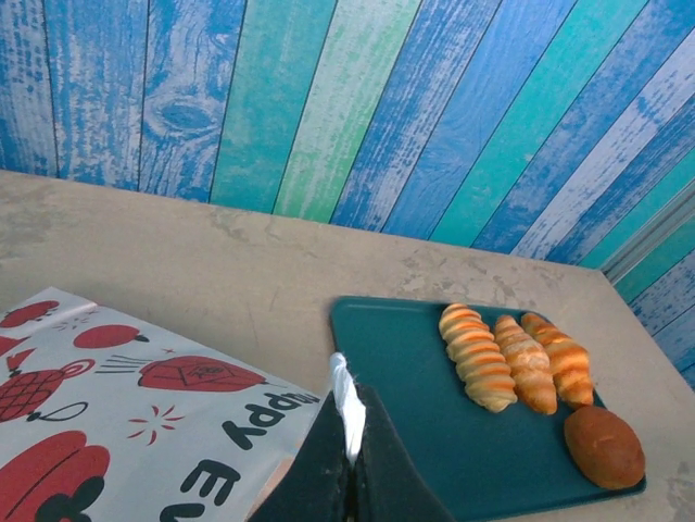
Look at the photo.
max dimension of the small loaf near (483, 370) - 14.3cm
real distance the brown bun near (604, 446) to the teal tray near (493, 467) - 13.7cm
